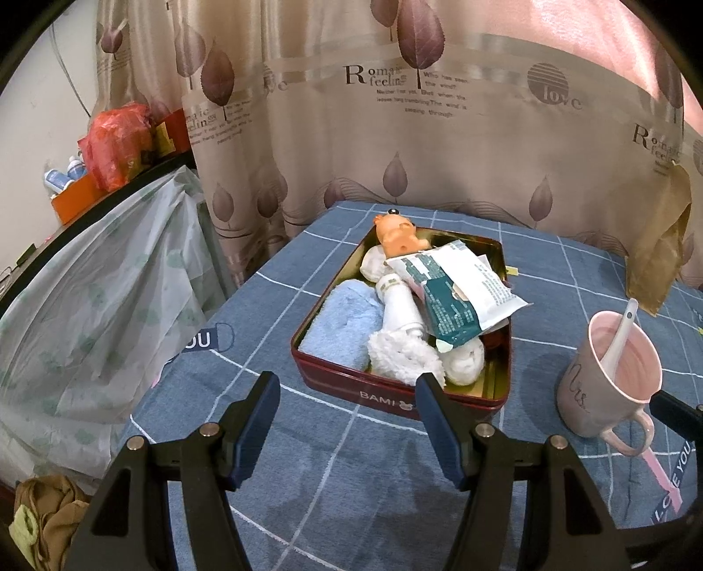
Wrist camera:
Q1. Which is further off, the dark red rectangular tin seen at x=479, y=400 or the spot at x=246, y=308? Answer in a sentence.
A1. The spot at x=246, y=308 is further away.

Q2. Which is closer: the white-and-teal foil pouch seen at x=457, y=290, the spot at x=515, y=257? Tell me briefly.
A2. the white-and-teal foil pouch seen at x=457, y=290

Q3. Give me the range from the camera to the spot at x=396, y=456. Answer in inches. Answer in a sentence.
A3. It's roughly 7.0 inches from the lens.

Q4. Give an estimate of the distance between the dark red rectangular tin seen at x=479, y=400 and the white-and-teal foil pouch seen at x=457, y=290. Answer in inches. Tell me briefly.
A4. ~3.6 inches

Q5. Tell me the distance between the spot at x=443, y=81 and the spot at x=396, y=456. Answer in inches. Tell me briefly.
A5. Approximately 19.6 inches.

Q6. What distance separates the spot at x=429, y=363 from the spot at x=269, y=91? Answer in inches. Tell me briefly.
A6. Estimated: 19.9 inches.

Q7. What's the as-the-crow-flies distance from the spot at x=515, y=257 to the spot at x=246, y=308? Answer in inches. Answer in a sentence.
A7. They're about 15.3 inches apart.

